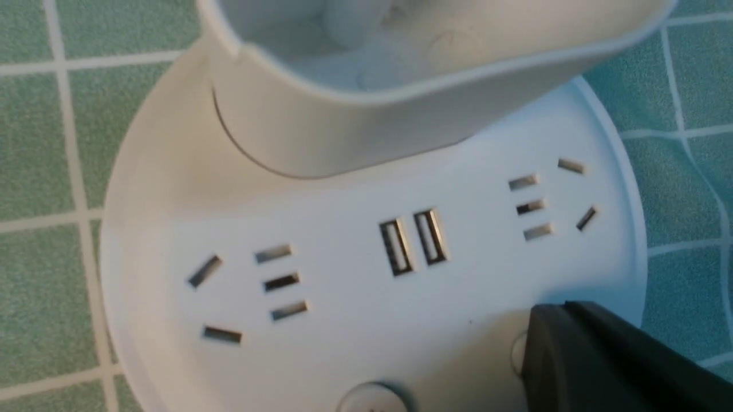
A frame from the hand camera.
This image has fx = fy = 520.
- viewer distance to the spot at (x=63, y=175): 12.3 cm
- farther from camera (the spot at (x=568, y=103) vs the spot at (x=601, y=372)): the spot at (x=568, y=103)
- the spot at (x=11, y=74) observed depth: 12.1 cm
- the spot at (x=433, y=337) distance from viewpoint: 11.3 cm
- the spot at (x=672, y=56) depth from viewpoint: 16.3 cm
